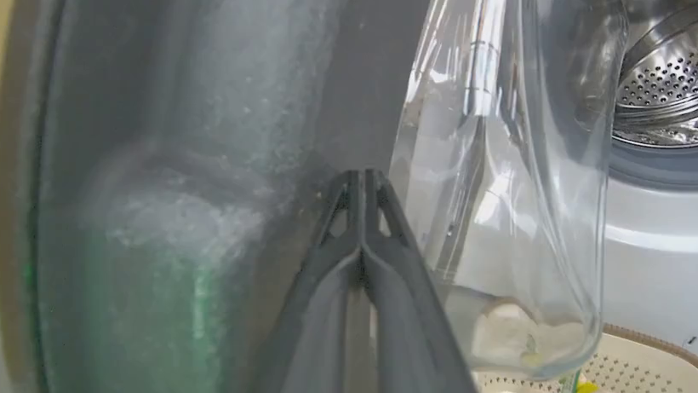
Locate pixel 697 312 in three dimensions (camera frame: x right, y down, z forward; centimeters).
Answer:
(48.1, 16.2, 55.1)

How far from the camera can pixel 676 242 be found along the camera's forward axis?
1.687ft

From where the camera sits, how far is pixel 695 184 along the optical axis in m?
0.475

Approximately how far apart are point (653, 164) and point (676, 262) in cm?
13.9

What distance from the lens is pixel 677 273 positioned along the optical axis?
0.530 meters

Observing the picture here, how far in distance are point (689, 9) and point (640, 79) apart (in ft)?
0.290

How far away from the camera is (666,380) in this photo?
0.522m

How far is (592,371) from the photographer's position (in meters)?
0.570

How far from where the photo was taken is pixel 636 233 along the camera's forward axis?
0.534 meters

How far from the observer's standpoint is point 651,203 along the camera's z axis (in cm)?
50.7

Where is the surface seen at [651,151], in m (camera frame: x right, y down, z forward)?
(0.374, -0.055, 0.487)

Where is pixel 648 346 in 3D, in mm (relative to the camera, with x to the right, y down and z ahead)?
(380, 192, 519)

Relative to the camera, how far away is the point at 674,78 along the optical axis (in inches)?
17.42

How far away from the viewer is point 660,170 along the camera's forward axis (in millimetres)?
488
